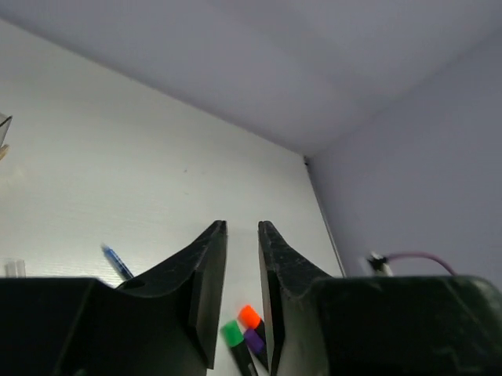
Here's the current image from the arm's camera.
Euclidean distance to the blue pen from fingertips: 32.9 cm
